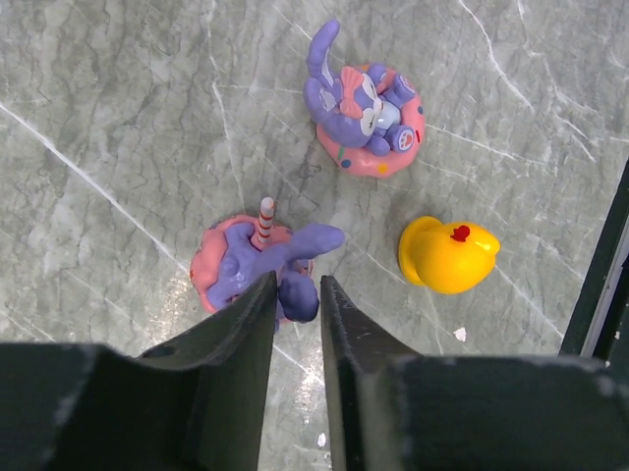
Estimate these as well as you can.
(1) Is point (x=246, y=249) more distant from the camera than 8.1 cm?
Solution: yep
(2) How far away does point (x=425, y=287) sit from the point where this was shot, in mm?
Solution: approximately 236 mm
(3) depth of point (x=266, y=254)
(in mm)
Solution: approximately 167 mm
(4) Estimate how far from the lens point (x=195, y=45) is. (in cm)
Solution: approximately 20.9 cm
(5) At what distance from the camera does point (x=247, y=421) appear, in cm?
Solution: approximately 9.0 cm
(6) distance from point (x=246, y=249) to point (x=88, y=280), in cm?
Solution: approximately 9.1 cm
